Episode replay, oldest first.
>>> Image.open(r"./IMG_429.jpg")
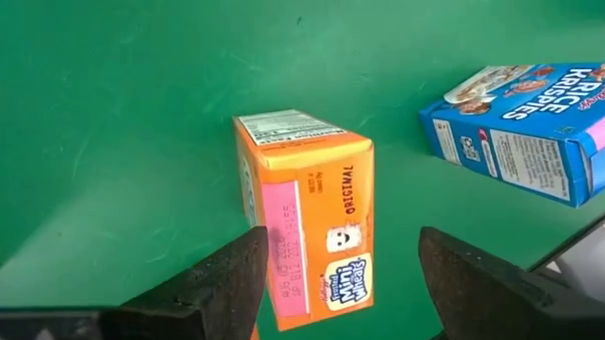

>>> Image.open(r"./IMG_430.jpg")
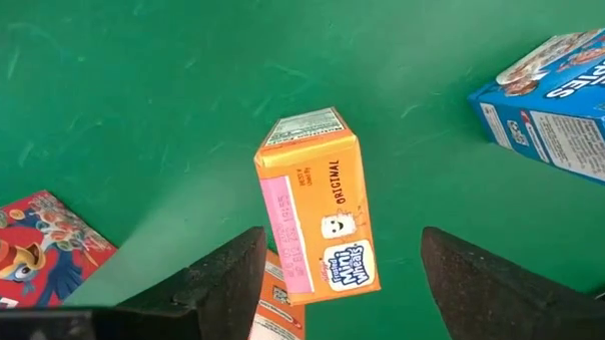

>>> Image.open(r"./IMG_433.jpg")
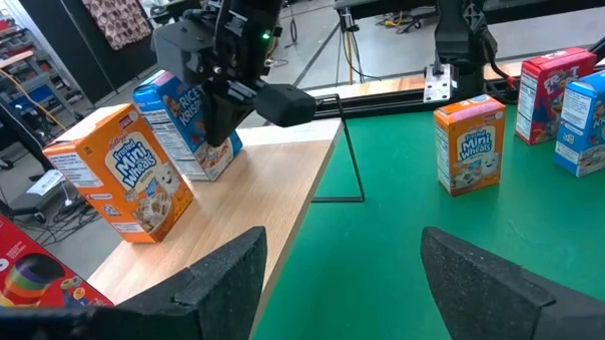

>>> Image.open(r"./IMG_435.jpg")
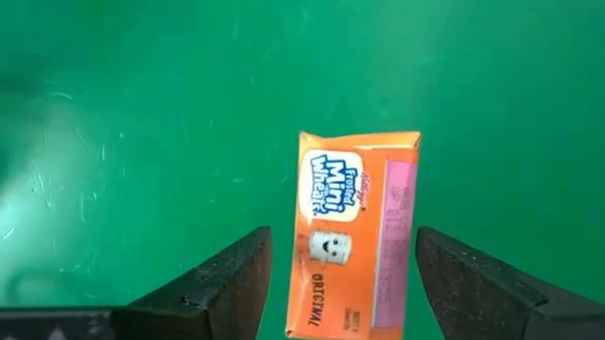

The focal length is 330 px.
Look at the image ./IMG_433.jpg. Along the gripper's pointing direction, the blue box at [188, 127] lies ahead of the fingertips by 10 inches.
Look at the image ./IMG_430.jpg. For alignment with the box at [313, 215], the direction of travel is left.
